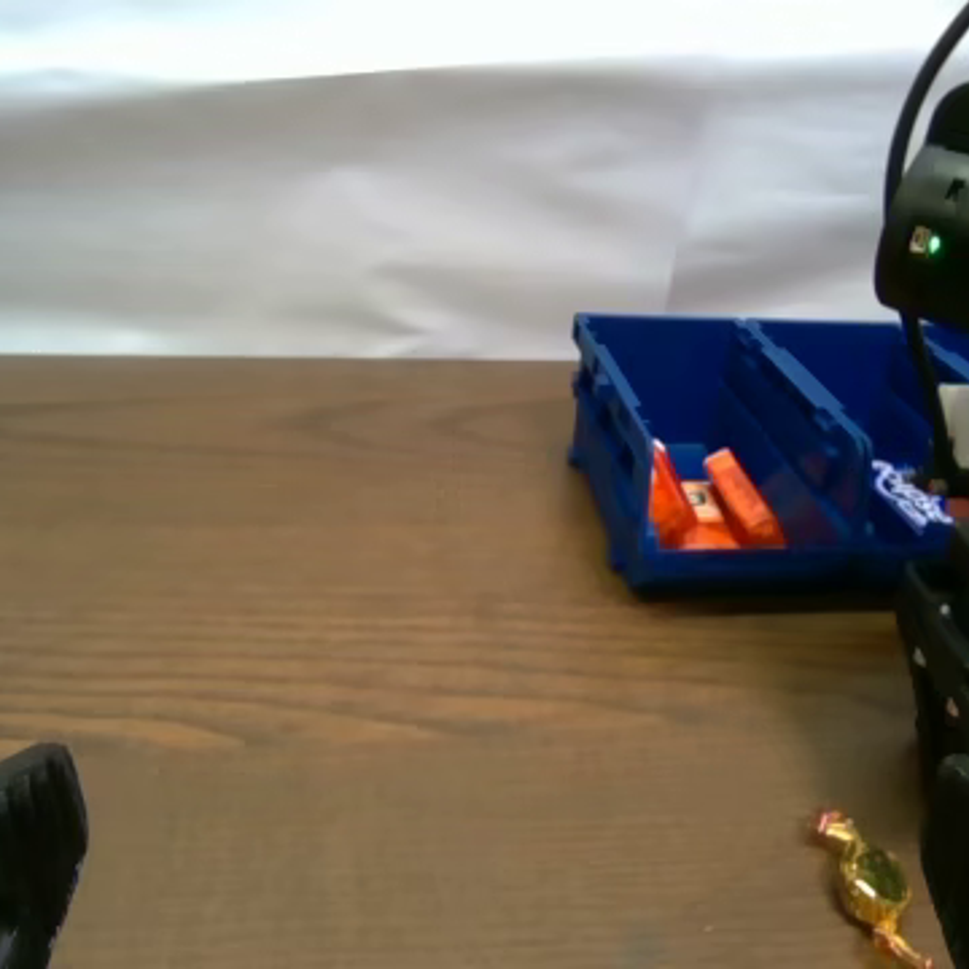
distance, fingertips to the orange box at (x=752, y=520) ... 13 inches
side shift to align with the blue tray at (x=787, y=391) ... 5 inches to the right
the blue tray at (x=787, y=391) forward separation from the fingertips along the gripper's axis ... 14 inches
